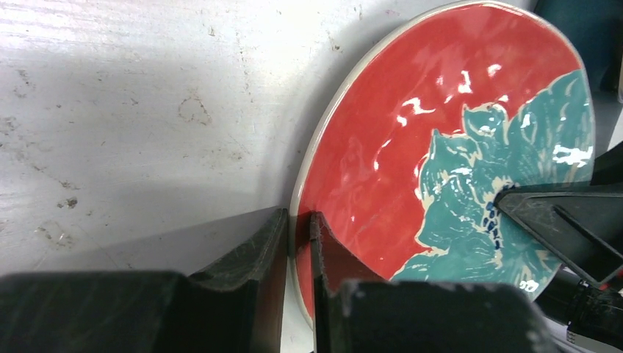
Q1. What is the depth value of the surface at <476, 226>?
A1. 8.2 inches

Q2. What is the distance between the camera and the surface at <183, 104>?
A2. 4.4 inches

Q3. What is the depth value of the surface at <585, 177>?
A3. 8.2 inches

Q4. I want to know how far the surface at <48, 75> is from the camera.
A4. 3.5 inches

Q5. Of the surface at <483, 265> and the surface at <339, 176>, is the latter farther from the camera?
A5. No

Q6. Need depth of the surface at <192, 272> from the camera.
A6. 5.2 inches

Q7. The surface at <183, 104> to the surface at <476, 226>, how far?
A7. 7.5 inches

